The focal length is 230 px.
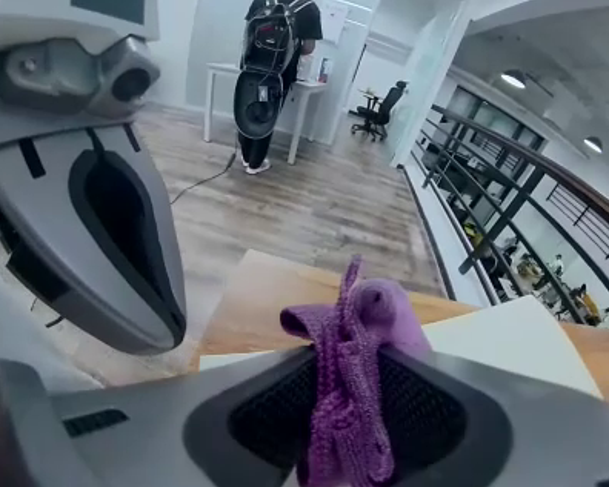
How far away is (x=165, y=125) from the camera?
2479mm

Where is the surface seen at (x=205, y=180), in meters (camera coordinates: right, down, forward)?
(-0.789, -0.484, 1.777)

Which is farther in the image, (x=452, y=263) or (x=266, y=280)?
(x=452, y=263)

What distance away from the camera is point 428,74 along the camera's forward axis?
2.28 meters

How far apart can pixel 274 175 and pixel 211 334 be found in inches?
76.72

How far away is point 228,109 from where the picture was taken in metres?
2.71

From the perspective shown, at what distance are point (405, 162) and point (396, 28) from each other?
2861mm

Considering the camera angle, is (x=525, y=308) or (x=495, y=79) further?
(x=495, y=79)

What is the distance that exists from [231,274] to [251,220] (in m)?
0.45

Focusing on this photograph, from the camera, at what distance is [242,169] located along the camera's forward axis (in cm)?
198.5

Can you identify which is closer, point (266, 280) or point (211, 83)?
point (266, 280)

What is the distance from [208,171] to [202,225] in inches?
26.68

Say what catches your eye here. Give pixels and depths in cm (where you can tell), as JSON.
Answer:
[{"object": "backpack", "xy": [274, 40]}, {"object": "cloth", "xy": [352, 387], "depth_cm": 8.9}, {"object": "board", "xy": [532, 332], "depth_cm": 15.0}]

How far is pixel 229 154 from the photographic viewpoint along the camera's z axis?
2152 millimetres

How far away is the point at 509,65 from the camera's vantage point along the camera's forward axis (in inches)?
107.53

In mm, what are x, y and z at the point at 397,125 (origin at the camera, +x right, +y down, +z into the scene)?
(1404, -1877, 3174)

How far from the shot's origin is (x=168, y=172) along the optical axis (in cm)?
177.6

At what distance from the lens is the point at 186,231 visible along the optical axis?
1.36 meters
